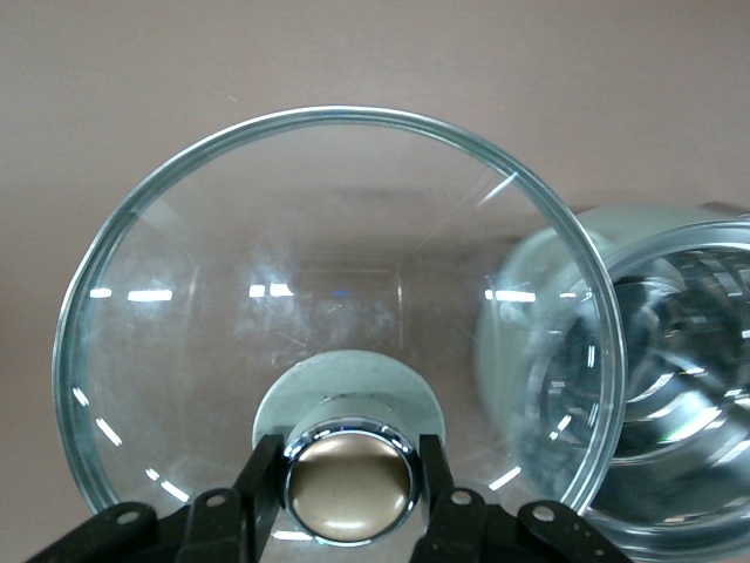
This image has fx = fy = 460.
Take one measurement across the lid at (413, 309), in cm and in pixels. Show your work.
True size ≈ 22.4 cm
Endpoints: (61, 313), (614, 307)
Apparent size = √((614 − 61)² + (313 − 307)²) = 553 px
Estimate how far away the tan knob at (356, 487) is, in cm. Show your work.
True size ≈ 3.7 cm
Endpoints: (288, 487), (410, 487)
Apparent size = 410 − 288 = 122 px
Depth = focal length × true size / apparent size = 460 × 3.7 / 122 = 14.0 cm
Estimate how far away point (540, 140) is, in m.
0.379
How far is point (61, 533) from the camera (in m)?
0.468
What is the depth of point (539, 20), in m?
0.359
